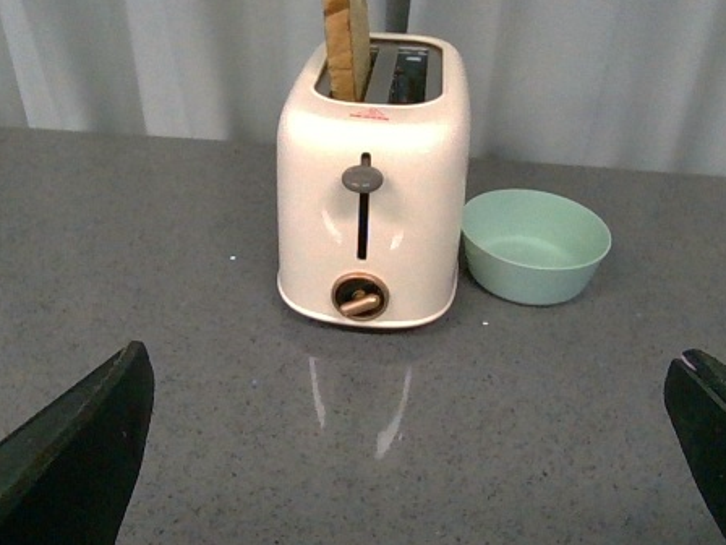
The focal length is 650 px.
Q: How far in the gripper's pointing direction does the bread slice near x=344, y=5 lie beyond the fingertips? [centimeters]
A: 34.9 cm in the pointing direction.
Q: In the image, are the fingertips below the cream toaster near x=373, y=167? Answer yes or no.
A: Yes.
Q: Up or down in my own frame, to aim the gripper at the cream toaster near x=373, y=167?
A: You'd move down.
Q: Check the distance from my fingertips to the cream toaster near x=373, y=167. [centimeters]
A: About 28.1 cm straight-line.
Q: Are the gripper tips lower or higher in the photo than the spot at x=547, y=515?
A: In the photo, the gripper tips appear higher than the spot at x=547, y=515.
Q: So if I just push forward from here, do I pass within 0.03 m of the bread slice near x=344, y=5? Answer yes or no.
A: yes
